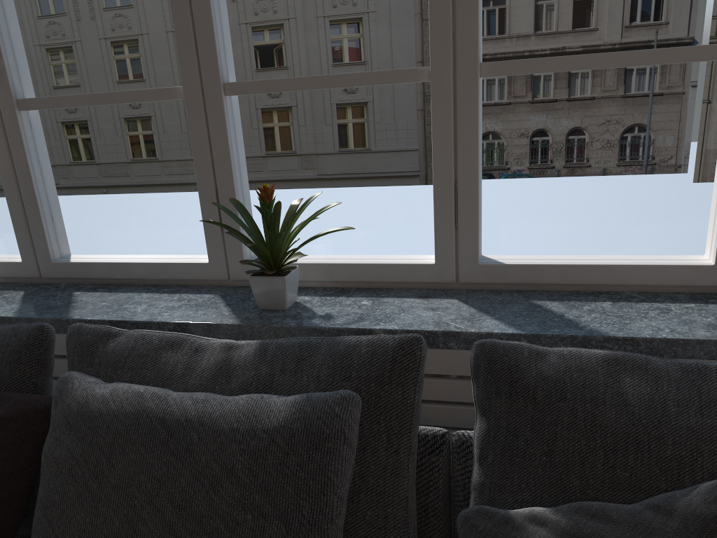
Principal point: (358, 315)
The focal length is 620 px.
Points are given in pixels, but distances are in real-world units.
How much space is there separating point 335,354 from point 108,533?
532mm

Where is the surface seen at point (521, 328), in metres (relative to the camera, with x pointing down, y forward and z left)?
(0.03, 1.41, -0.37)

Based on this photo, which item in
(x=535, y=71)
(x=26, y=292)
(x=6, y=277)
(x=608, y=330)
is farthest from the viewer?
(x=6, y=277)

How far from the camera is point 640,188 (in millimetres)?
46407

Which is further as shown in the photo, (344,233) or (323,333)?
(344,233)

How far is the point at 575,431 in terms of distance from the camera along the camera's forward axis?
1059 mm

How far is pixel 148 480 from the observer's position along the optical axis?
1.14m

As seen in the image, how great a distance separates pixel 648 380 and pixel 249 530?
740 mm

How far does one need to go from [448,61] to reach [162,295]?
1.03 metres

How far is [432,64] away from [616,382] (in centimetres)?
90

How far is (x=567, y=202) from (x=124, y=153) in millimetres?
40688

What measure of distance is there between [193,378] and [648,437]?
0.86m

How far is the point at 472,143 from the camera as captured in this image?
157 cm

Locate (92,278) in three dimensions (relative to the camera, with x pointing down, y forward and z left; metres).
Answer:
(-0.12, 2.01, 0.86)

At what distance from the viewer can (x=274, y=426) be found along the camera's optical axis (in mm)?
1112

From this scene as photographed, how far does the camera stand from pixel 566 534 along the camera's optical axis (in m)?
0.97

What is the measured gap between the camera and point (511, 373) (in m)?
1.12

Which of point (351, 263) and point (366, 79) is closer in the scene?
point (366, 79)

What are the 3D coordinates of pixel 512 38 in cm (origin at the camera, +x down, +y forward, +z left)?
(-2265, 5070, -1258)

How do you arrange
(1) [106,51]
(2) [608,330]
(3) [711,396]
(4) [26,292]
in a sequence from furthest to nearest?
(1) [106,51], (4) [26,292], (2) [608,330], (3) [711,396]

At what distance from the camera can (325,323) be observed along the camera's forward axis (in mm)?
1519

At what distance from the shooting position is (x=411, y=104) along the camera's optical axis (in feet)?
177

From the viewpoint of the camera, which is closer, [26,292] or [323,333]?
[323,333]
